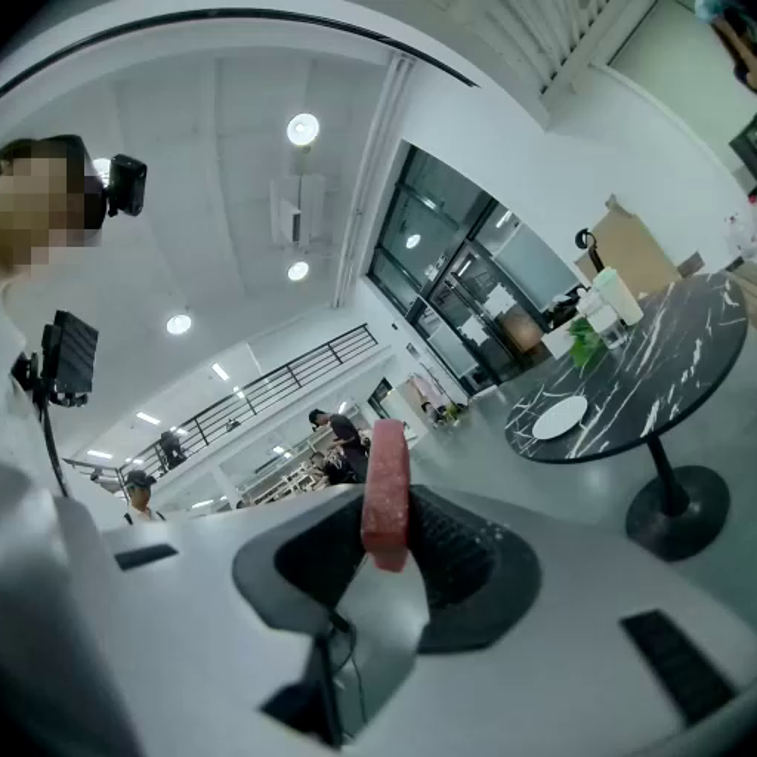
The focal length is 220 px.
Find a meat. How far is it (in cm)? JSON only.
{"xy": [386, 496], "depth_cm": 9.4}
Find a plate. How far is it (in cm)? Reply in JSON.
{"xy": [558, 419], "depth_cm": 48.0}
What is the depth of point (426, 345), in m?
5.325
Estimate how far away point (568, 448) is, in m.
0.363
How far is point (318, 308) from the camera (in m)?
6.255
